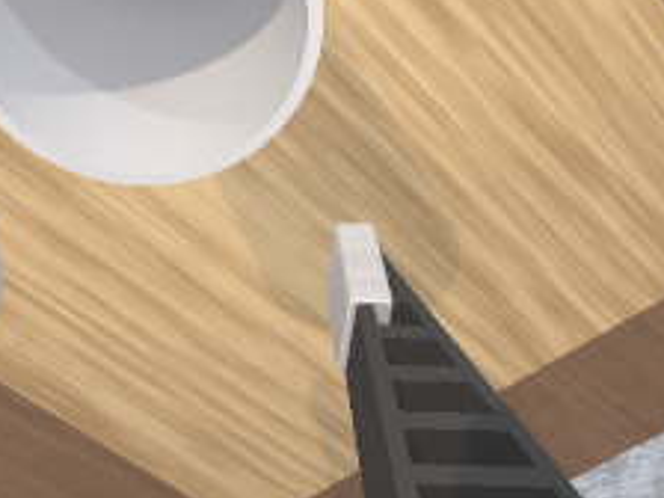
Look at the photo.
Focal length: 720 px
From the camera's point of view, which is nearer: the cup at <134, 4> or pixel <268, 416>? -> The cup at <134, 4>
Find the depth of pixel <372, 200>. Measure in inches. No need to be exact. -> 12 inches
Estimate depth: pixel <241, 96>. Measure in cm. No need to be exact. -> 17 centimetres
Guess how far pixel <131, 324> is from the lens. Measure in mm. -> 328 millimetres
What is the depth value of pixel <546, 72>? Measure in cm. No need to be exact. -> 27 centimetres
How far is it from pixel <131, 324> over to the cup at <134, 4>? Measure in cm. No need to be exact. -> 17 centimetres
